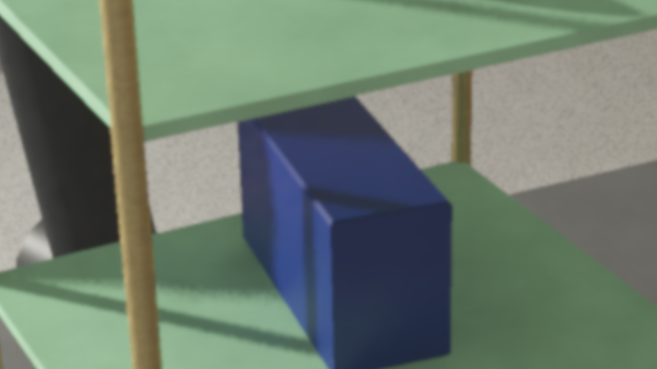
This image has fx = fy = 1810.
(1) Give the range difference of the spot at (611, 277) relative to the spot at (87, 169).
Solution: -352 mm
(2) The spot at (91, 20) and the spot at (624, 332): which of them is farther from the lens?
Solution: the spot at (624, 332)
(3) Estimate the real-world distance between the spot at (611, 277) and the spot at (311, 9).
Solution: 216 mm
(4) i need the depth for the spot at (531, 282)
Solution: 785 mm
